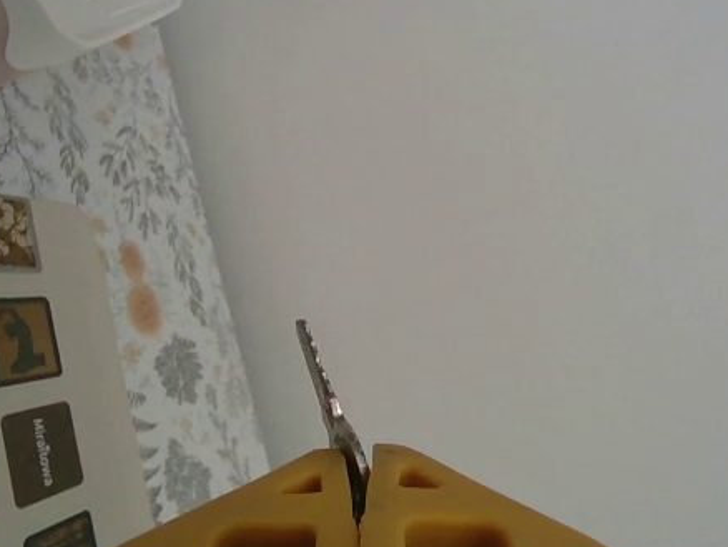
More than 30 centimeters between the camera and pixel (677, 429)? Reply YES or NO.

YES.

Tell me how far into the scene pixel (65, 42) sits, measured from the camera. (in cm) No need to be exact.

38 centimeters.

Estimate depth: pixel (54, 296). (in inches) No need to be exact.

13 inches.

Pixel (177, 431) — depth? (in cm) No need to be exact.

52 centimeters.

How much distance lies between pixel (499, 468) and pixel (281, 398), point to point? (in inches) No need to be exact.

9 inches.

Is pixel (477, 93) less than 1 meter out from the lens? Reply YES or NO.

YES.

